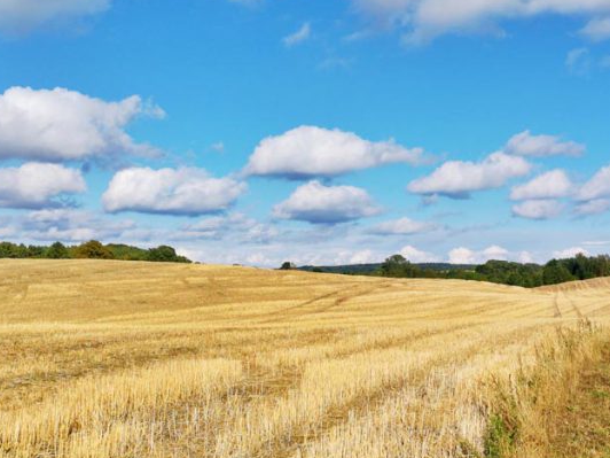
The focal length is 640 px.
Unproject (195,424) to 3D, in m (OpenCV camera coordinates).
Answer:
(-2.31, 4.23, 14.41)

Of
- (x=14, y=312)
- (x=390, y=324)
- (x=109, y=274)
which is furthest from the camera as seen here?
(x=109, y=274)

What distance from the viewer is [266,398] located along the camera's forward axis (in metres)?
16.7

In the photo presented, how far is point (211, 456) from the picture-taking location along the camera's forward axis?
39.1ft

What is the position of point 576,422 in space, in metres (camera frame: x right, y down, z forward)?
(5.53, 3.97, 12.53)

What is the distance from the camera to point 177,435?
13593 mm

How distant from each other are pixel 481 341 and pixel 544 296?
44.8 m

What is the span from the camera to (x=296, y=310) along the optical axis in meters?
47.9

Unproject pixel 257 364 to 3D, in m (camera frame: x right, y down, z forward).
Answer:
(-1.55, 4.67, 22.51)

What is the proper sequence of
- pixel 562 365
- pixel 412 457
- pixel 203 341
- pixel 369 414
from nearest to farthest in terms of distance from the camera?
pixel 412 457 → pixel 369 414 → pixel 562 365 → pixel 203 341

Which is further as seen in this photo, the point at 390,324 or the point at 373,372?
the point at 390,324

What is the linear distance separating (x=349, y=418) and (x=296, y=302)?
37843 millimetres

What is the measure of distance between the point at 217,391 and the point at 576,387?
9.59m

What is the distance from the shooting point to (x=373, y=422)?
13.1 meters

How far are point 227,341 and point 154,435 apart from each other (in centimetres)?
1570

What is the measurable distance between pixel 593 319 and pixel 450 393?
1073 inches

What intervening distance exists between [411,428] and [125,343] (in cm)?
1819

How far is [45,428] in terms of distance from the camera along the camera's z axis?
45.0 feet

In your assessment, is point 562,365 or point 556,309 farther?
point 556,309

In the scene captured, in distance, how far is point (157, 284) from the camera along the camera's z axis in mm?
58150

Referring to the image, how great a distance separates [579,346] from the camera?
2147 centimetres

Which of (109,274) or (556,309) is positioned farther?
(109,274)

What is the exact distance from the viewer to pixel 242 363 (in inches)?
898
